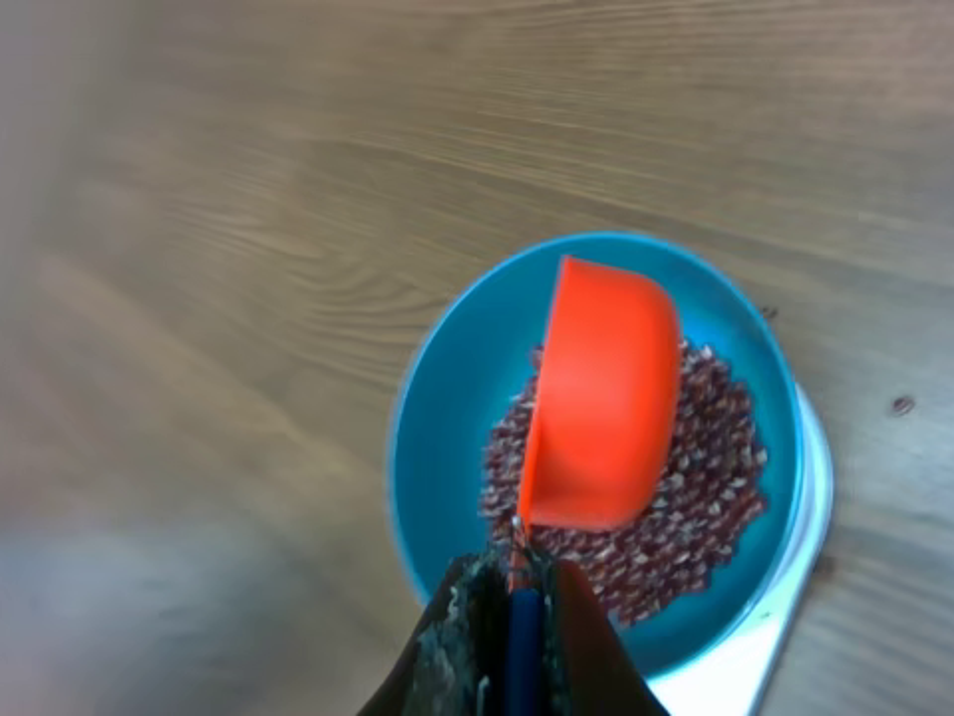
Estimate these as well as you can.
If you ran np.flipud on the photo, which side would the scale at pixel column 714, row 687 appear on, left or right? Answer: right
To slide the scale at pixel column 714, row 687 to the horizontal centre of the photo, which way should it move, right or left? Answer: left
